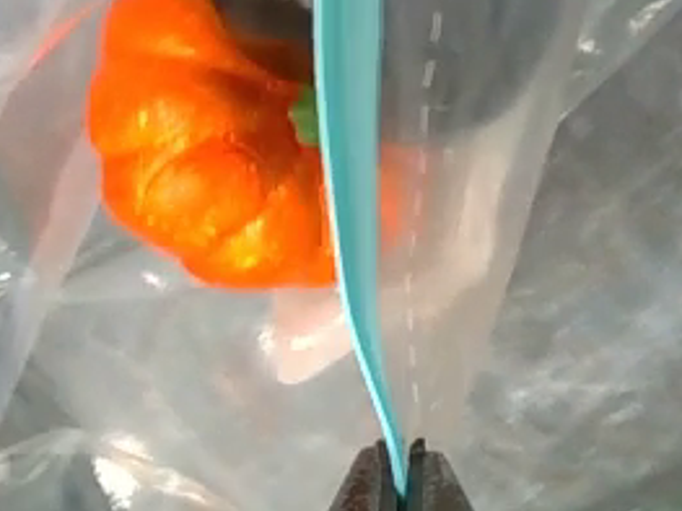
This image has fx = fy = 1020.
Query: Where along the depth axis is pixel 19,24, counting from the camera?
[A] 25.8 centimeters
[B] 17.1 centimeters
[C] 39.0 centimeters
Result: [C]
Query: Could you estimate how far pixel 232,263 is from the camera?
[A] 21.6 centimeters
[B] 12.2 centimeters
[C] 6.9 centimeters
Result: [A]
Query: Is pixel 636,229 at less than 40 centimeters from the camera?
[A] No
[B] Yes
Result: [B]
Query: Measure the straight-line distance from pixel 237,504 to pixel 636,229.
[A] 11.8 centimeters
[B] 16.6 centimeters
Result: [B]
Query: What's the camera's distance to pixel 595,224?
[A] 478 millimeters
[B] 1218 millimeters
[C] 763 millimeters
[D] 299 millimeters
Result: [D]
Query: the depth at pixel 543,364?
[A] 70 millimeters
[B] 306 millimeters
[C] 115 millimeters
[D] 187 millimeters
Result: [B]
